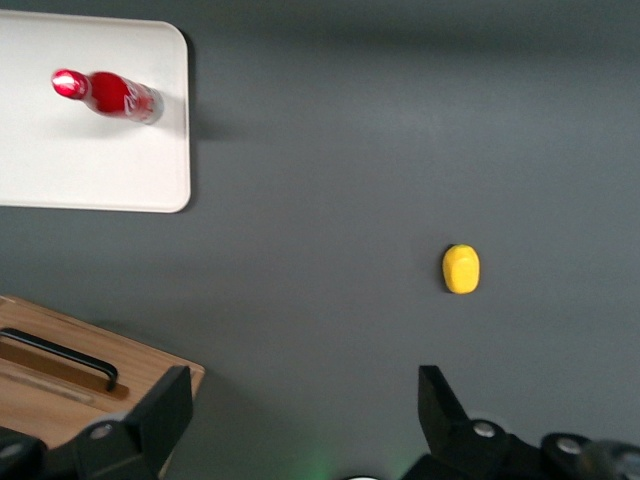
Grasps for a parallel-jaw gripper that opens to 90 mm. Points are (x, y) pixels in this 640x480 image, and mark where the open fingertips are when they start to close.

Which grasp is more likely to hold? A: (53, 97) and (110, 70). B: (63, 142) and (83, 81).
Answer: A

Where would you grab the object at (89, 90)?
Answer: [[89, 115], [96, 67]]

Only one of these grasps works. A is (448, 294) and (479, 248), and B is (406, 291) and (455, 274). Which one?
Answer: A

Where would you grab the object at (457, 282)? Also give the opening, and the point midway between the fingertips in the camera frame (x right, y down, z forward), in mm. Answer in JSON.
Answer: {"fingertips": [[434, 277], [481, 255]], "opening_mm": 83, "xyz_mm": [213, 42, 616]}

